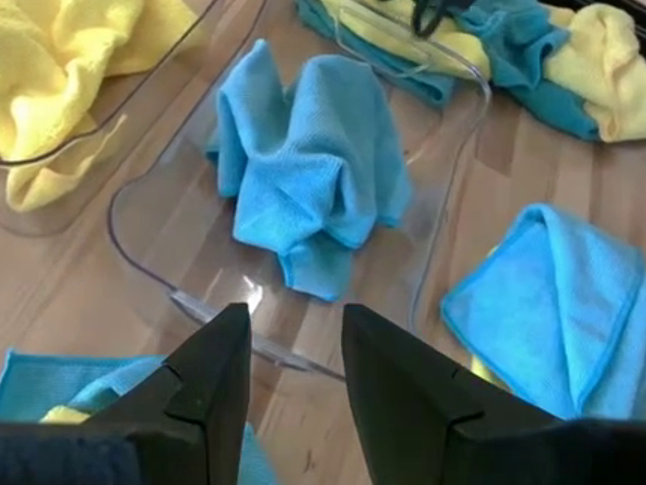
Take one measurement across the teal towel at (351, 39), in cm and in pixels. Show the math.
Physical size ≈ 16.7 cm
Opposite edges: (297, 8), (450, 96)
Apparent size = √((450 − 297)² + (96 − 8)²) = 177 px
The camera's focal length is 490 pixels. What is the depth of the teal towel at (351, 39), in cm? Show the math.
Depth = focal length × physical size ÷ apparent size = 490 × 16.7 ÷ 177 = 46.2 cm
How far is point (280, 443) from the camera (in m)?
0.30
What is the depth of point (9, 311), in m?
0.29
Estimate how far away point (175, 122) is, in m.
0.38
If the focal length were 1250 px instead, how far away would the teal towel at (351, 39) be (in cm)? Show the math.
Depth = focal length × physical size ÷ apparent size = 1250 × 16.7 ÷ 177 = 117.9 cm
